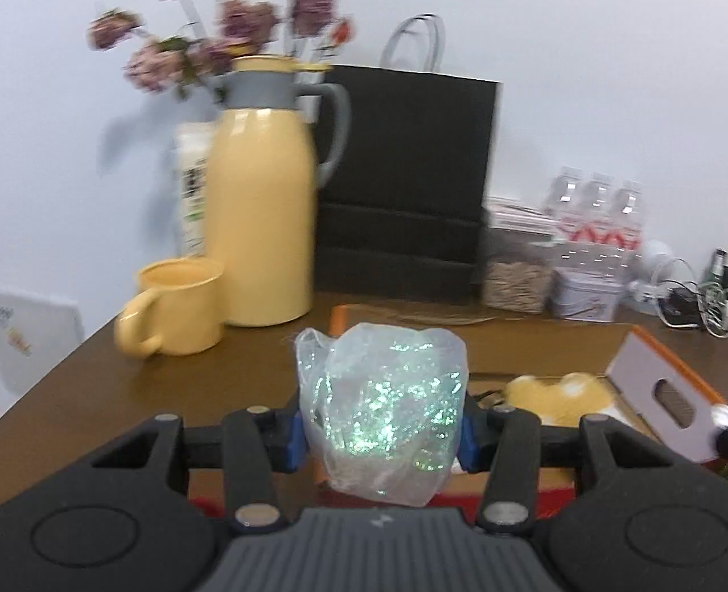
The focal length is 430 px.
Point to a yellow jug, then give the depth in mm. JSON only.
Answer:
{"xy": [264, 215], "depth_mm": 452}

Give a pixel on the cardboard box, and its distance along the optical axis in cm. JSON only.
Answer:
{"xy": [666, 390], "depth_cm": 33.1}

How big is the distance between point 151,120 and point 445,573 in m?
0.818

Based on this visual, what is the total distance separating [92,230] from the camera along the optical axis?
74.6 centimetres

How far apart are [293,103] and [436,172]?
220mm

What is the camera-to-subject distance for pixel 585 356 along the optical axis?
420 mm

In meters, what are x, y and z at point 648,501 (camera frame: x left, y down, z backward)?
(-0.047, 0.035, -0.054)

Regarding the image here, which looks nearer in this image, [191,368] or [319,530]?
[319,530]

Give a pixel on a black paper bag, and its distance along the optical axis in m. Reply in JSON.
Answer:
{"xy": [408, 175], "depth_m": 0.569}

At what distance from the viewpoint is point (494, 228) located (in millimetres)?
538

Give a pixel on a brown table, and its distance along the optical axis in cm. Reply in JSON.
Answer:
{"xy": [103, 397], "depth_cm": 33.2}

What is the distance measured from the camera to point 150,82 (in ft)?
1.403

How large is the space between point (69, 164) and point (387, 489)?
0.914 m

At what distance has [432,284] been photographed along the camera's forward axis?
60.9 cm

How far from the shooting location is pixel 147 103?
0.652 meters

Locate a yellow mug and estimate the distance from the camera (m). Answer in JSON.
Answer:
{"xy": [176, 313], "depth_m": 0.399}

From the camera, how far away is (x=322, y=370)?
0.418ft

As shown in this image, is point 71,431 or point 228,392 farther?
point 228,392

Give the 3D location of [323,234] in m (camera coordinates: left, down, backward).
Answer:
(0.058, -0.088, -0.604)

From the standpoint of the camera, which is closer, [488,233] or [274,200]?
[274,200]

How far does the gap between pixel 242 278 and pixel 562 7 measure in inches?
26.32

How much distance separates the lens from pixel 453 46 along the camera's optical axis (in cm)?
58.9
